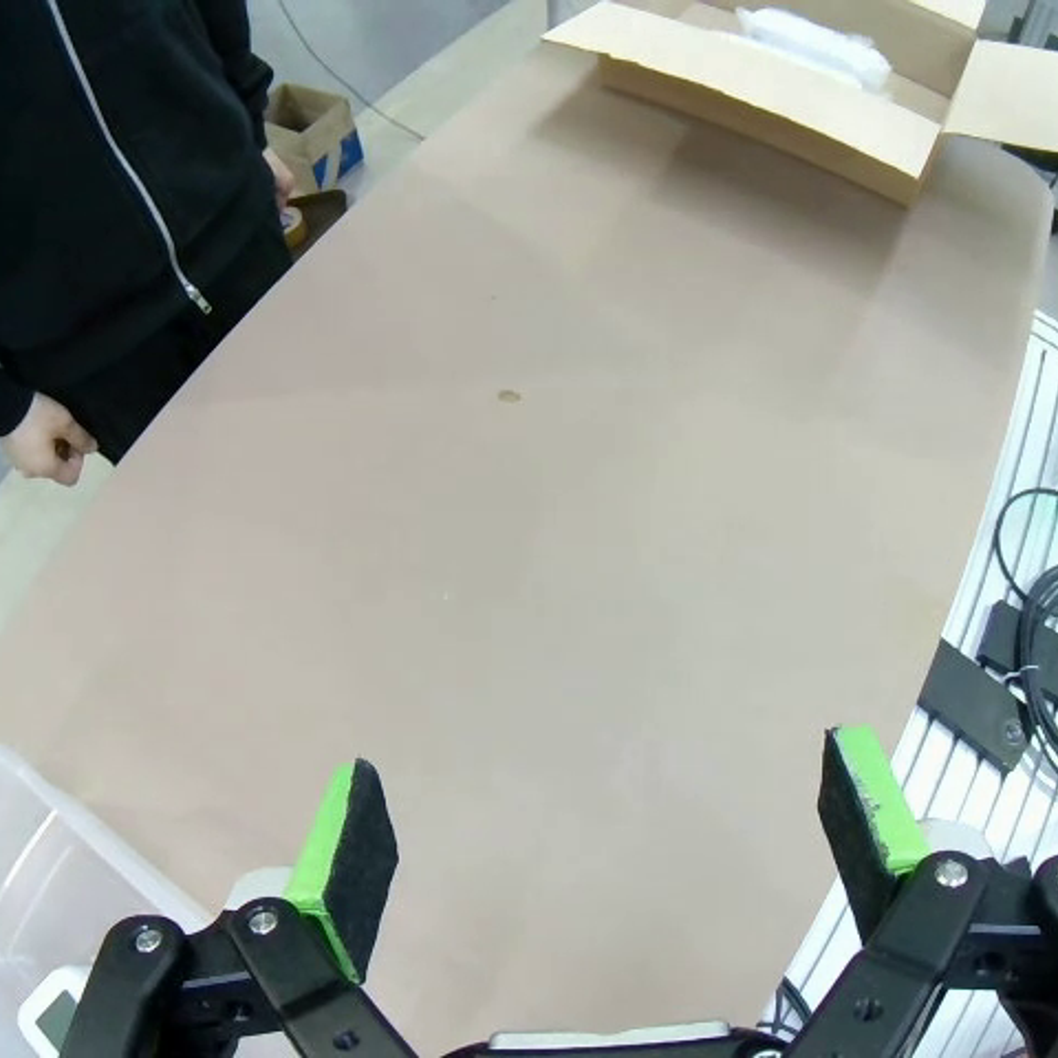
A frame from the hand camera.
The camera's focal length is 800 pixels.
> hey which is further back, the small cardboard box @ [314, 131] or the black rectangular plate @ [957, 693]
The small cardboard box
